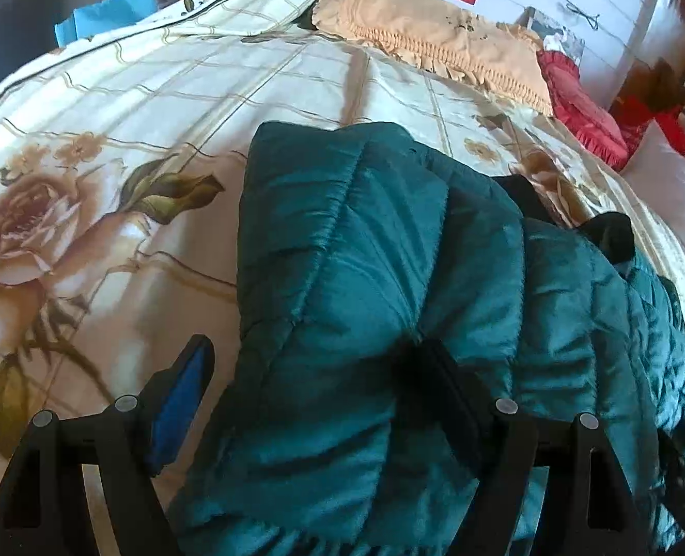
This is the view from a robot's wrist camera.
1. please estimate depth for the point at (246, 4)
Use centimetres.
Around 50.7 centimetres.
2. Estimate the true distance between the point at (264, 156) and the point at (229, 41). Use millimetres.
Just about 431 millimetres.
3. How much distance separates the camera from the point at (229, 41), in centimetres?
Close to 38.0 centimetres.
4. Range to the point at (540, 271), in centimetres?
Roughly 12.4 centimetres from the viewpoint.
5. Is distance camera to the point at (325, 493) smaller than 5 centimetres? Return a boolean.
False
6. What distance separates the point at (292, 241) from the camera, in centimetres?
10.6 centimetres from the camera.
